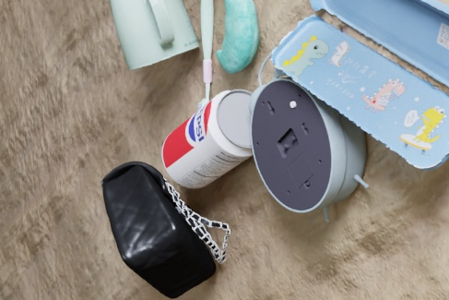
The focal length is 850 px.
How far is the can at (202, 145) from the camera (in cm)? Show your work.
Edge pixels: (164, 169), (250, 114)
Actual span ≈ 10.7 cm
Apparent span = √((250 - 164)² + (169 - 114)²) = 102 px
Distance = focal length × actual span / apparent span = 850 × 10.7 / 102 = 89.2 cm
